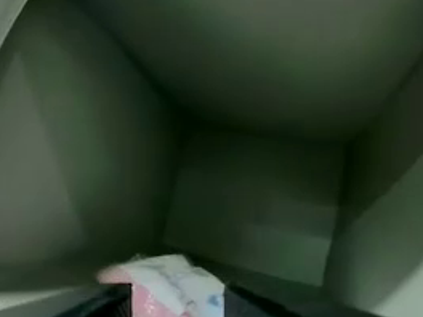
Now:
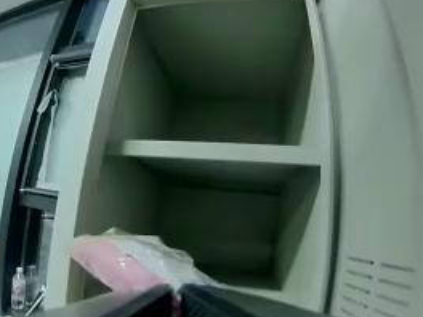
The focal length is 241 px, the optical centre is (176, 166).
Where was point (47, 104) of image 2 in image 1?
hidden
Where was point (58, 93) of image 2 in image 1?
hidden
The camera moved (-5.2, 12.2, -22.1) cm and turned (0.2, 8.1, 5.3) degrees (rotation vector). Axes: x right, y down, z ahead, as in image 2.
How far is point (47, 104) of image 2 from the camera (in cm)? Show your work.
In image 1: hidden, so can't triangulate
Estimated depth ≈ 123.7 cm
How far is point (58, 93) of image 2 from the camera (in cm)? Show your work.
In image 1: hidden, so can't triangulate
Estimated depth ≈ 130.9 cm
